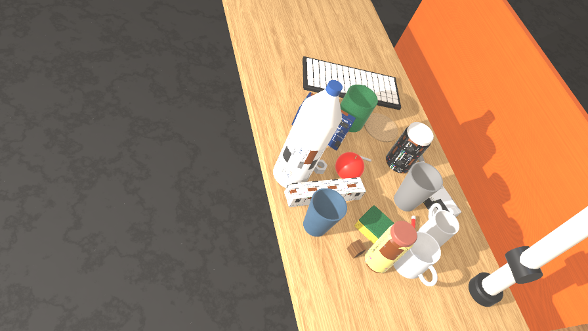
(1) Could you estimate how far the mug at (424,253) is from the camera (feet)?
Solution: 3.8
(2) Can you tell how far the coaster at (381,127) is from the camera (feet)?
Solution: 4.6
(3) Check whether the jar at (409,147) lies at a greater depth than the spot at pixel (161,81). Answer yes or no.
Solution: No
(4) is the bottle at (309,136) further away than 2.6 feet from cam
Answer yes or no.
Solution: Yes
(5) What's the distance from my viewpoint to the spot at pixel (422,222) (feet)?
Solution: 4.1
